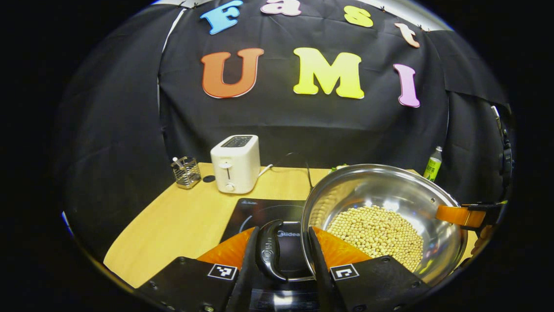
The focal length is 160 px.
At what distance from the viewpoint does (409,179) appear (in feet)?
0.694

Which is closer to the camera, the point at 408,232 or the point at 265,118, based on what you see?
the point at 408,232

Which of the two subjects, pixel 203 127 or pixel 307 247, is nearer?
pixel 307 247

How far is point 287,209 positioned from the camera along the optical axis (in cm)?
36.1

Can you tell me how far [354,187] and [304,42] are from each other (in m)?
0.785

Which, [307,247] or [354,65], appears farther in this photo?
[354,65]

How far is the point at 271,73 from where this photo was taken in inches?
25.49

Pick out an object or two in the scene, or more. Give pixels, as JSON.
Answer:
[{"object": "green-labelled bottle", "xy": [434, 163]}, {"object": "black glass induction cooktop", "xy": [265, 212]}]

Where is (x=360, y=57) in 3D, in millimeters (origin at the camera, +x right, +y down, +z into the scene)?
(429, -600, 585)

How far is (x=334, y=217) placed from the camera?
210 millimetres

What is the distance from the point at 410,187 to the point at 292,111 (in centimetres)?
61.2

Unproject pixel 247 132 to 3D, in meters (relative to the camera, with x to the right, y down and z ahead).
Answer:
(-0.146, -0.127, 0.745)

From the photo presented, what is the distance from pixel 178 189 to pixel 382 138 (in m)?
0.980

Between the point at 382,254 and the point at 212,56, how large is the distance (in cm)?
97.9

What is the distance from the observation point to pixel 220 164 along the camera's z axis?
0.435 metres

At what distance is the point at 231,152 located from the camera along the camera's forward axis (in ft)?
1.425

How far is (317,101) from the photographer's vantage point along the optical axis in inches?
27.03

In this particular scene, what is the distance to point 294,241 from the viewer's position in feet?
0.834
